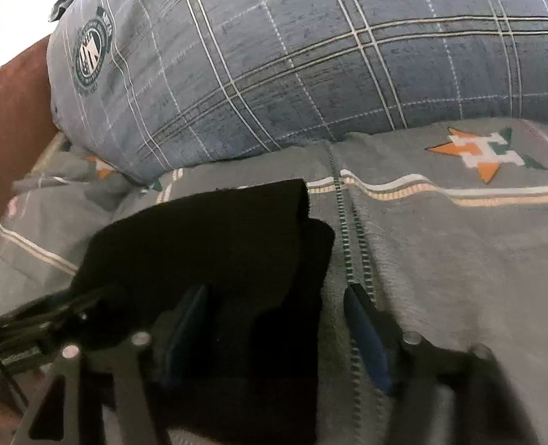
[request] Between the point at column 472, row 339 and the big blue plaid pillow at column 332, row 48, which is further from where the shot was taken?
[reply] Comparing the big blue plaid pillow at column 332, row 48 with the point at column 472, row 339, the object at greater depth is the big blue plaid pillow at column 332, row 48.
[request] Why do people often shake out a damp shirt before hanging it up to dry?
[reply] To reduce wrinkles
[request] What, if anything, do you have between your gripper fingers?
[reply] A black cloth item is between my gripper fingers.
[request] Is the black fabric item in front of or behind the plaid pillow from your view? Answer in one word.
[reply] Front
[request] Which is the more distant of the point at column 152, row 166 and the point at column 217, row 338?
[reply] Of the point at column 152, row 166 and the point at column 217, row 338, the more distant from the viewpoint is the point at column 152, row 166.
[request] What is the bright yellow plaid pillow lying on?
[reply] The plaid pillow is blue-grey, not yellow; it's on a grey bed cover.
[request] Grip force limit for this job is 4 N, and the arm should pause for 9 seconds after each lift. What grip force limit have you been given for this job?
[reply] My grip force limit for this job is 4 N.
